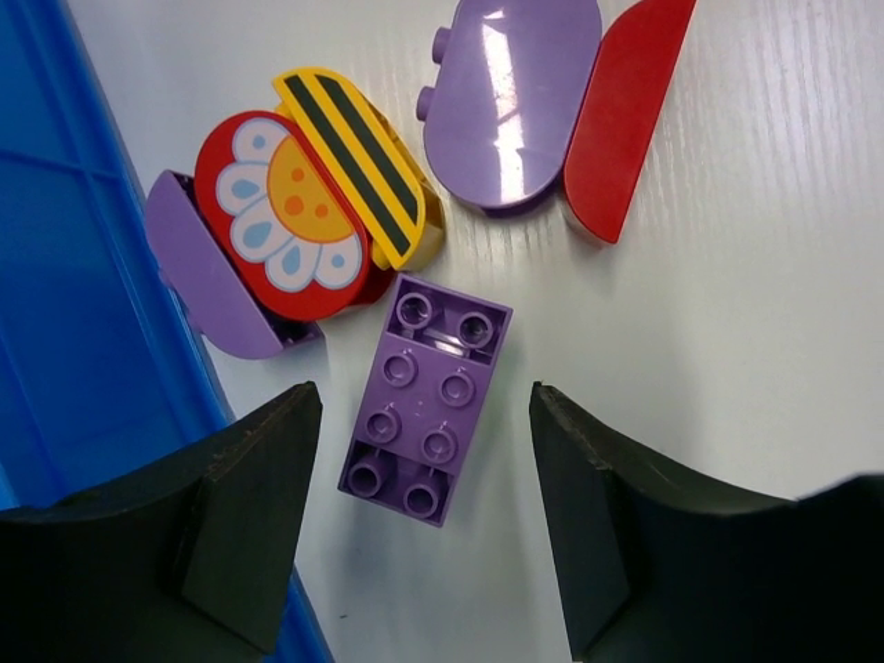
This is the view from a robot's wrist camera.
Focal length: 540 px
Query: Sideways, where's the long purple lego near 502,109 compared to the fingertips?
A) 0.021 metres right
B) 0.021 metres left
Result: A) 0.021 metres right
Query: Let me know the depth of the bright blue plastic tray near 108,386.
A) 0.212 metres
B) 0.297 metres
C) 0.150 metres
D) 0.107 metres
Result: C) 0.150 metres
Query: Need the left-right offset of the bright blue plastic tray wrt the fingertips.
A) 0.088 metres left
B) 0.088 metres right
Result: A) 0.088 metres left
Query: Measured only along the gripper's pointing direction, how far away from the fingertips is the long purple lego near 502,109?
A) 0.052 metres
B) 0.099 metres
Result: A) 0.052 metres
